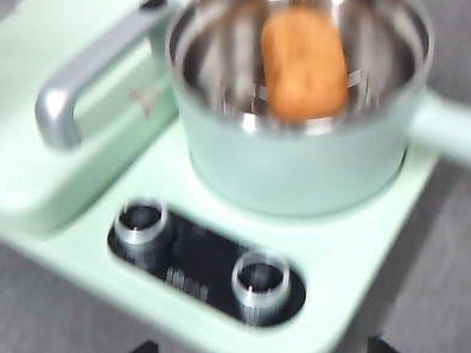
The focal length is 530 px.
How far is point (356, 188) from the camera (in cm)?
32.7
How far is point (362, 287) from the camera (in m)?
0.314
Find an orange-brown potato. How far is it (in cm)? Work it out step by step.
Pixel: (301, 46)
Opposite edges: (265, 68), (344, 58)
Size in the image = √((344 - 265)² + (68 - 58)²) = 80 px
Real size ≈ 4.7 cm
Distance from the camera = focal length × real size / size in the image = 530 × 4.7 / 80 = 31.1 cm
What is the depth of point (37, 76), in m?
0.386
